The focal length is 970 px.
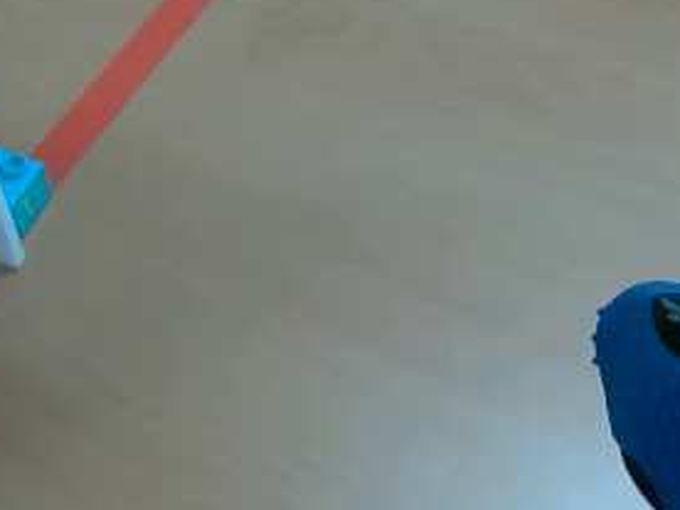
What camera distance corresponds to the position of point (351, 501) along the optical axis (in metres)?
0.33

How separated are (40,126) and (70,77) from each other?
31 mm

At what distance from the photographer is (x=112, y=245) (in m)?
0.38

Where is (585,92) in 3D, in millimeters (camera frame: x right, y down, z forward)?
(109, -73, 440)

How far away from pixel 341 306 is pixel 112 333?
0.288 feet

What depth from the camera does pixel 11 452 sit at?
332mm

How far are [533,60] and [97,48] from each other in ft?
0.66

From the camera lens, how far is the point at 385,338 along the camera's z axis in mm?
365

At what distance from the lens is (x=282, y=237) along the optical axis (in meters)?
0.39

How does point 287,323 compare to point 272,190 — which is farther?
point 272,190

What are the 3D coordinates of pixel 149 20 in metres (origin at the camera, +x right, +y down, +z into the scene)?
(-0.090, -0.110, 0.453)

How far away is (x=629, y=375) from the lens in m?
0.11

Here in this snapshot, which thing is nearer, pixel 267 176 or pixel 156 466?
pixel 156 466

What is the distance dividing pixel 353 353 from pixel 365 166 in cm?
8.9

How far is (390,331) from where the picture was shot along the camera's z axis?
0.37 meters

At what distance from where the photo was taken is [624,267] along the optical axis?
389mm

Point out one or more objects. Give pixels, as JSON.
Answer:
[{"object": "small cyan base block", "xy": [16, 183]}]

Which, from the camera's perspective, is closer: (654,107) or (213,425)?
(213,425)
